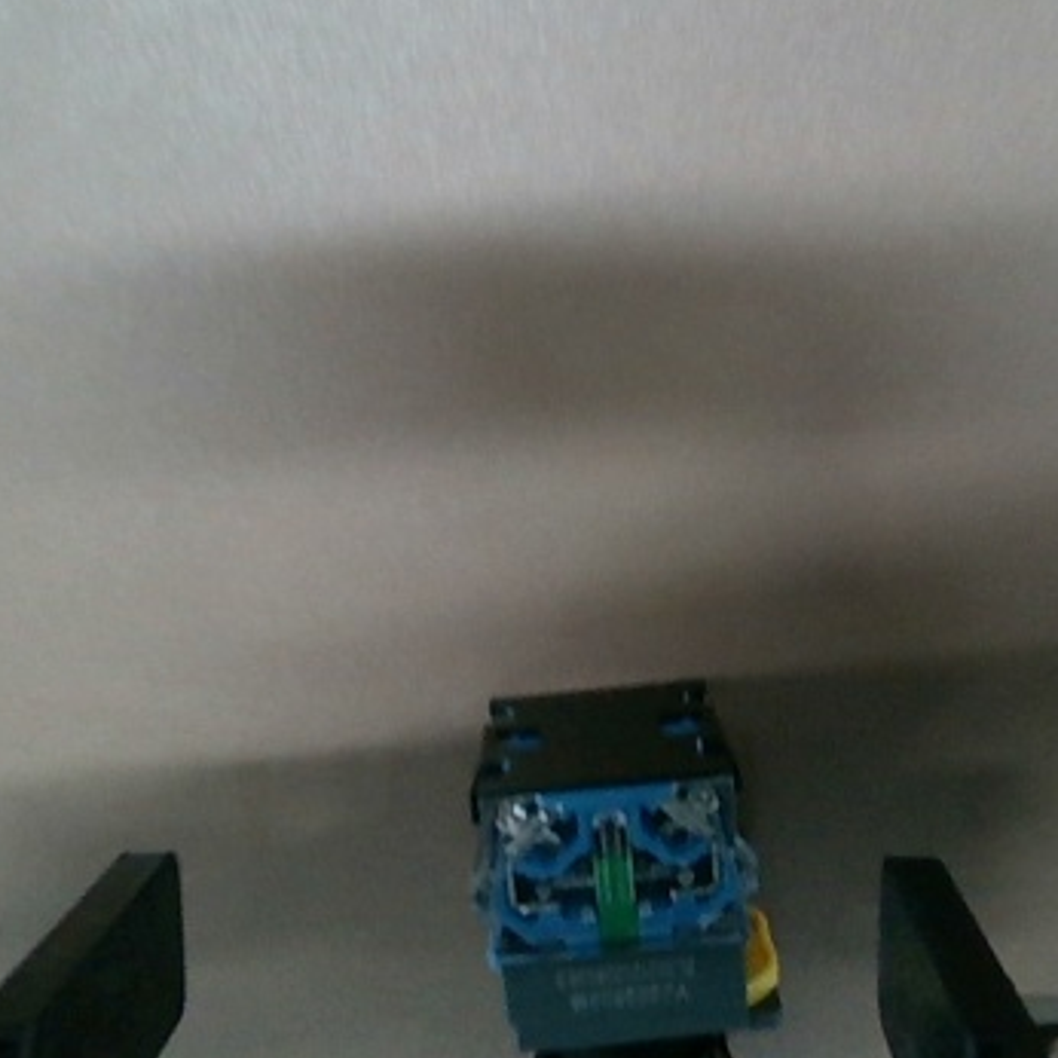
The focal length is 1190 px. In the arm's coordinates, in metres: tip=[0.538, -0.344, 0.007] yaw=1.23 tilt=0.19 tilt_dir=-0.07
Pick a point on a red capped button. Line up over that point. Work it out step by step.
Red capped button: pixel (616, 897)
Where the gripper would land: (534, 883)
Gap right in the image ≈ 0.011 m
Gap up in the image ≈ 0.002 m
Image right, in the arm's axes = (cos(yaw), sin(yaw)) = (cos(1.23), sin(1.23)) = (0.334, 0.942)
Image up, in the arm's axes = (-sin(yaw), cos(yaw)) = (-0.942, 0.334)
Move = gap right × image right + gap up × image up = 0.011 × (0.334, 0.942) + 0.002 × (-0.942, 0.334) = (0.002, 0.011) m
New position = tip + move = (0.538, -0.344) + (0.002, 0.011) = (0.540, -0.333) m
Distance to move = √(0.002² + 0.011²) = 0.011 m
Lined up before moving (within 0.02 m)? 0.011 < 0.02, so yes
